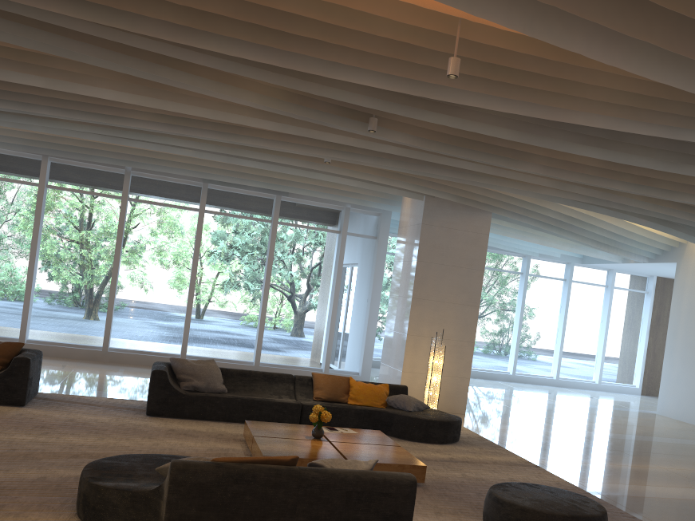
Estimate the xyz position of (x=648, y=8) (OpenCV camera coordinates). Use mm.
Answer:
(1866, -1560, 4418)

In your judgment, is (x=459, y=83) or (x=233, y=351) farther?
(x=233, y=351)

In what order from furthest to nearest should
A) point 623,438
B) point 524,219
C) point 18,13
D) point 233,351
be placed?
point 233,351 → point 524,219 → point 623,438 → point 18,13

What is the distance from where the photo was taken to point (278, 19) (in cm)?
540

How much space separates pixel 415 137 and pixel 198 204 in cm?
679

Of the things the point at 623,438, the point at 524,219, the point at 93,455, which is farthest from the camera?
the point at 524,219

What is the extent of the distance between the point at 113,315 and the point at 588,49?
10.7 metres

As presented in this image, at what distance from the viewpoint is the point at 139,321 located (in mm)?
13299

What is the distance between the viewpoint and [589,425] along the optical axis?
12.5 meters

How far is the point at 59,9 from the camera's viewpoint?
525 cm

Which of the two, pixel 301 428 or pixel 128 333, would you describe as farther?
pixel 128 333

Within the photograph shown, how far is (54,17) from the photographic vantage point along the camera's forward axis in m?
5.51

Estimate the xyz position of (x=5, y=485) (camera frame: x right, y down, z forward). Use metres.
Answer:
(-2.58, 1.70, 5.36)

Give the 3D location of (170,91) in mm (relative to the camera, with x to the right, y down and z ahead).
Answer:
(-1882, -1794, 7764)

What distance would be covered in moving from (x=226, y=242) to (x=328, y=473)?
9469mm

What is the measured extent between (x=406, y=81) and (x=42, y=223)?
920 cm

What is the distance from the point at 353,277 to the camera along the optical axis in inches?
564

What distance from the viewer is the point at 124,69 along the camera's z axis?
21.6ft

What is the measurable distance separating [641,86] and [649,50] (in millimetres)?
1139

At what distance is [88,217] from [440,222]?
6.38 metres

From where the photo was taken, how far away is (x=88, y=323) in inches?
515

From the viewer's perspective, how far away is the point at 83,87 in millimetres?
7687

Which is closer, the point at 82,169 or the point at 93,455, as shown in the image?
the point at 93,455
